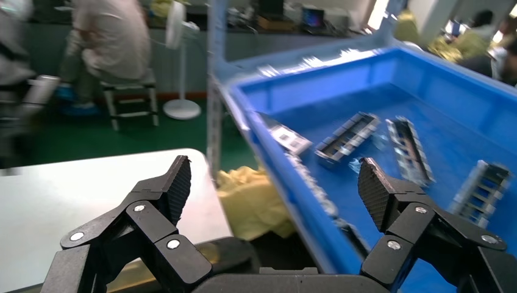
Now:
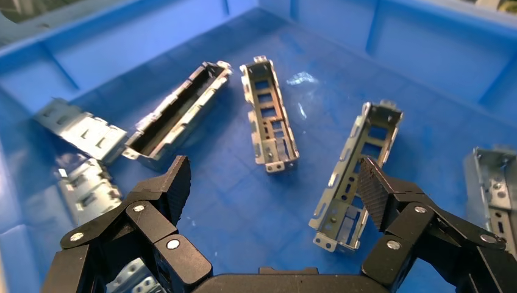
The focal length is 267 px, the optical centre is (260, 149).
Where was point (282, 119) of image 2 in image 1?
[414, 159]
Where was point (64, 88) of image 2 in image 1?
[266, 107]
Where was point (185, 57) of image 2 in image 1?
[340, 106]
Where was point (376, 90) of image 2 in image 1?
[487, 156]
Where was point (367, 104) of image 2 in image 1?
[481, 160]
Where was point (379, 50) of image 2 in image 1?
[492, 130]
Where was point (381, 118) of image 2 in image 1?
[491, 174]
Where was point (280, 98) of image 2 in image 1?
[416, 144]
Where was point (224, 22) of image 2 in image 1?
[367, 88]
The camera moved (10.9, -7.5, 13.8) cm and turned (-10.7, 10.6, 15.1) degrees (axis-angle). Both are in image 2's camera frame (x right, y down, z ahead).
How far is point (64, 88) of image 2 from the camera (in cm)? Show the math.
Same point in image 1: (266, 107)
Lens distortion: small
Corrected for the turn = (266, 107) rotated by (10.7, -10.6, -15.1) degrees = (197, 60)
Shift in x = 197 - 64 = 133 px
Pixels from centre = 197 - 260 = -63 px
Depth = (focal length * move right - pixels from centre * move ahead) / shift = (267 * 10.9 - (-63) * 13.8) / 133 = (2910.3 - (-869.4)) / 133 = 3779.7 / 133 = 28.4 cm
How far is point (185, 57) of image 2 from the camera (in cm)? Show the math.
Same point in image 1: (340, 106)
Lens distortion: small
Corrected for the turn = (340, 106) rotated by (10.7, -10.6, -15.1) degrees = (271, 42)
Shift in x = 271 - 185 = 86 px
Pixels from centre = 271 - 260 = 11 px
Depth = (focal length * move right - pixels from centre * move ahead) / shift = (267 * 10.9 - 11 * 13.8) / 86 = (2910.3 - 151.8) / 86 = 2758.5 / 86 = 32.1 cm
